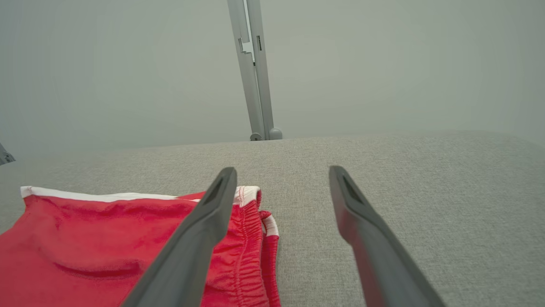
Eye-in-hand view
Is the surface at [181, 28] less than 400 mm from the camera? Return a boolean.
False
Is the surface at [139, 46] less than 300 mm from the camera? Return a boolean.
False
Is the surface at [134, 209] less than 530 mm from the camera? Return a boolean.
True
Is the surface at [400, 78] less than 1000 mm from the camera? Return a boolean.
True
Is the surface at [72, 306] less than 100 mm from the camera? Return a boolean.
False
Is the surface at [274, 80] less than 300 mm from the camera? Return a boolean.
False
